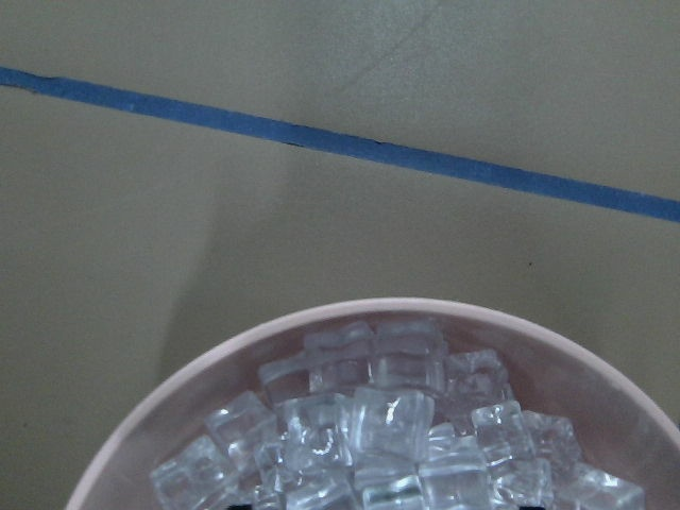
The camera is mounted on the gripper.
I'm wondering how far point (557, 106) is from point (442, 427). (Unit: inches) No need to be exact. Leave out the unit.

6

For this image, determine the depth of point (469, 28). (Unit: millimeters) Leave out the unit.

235

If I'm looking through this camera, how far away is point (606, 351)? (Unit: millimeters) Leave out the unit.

234

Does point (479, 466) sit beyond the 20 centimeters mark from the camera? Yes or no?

No.

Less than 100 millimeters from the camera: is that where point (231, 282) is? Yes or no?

No.

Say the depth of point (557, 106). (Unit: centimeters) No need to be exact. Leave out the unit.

23

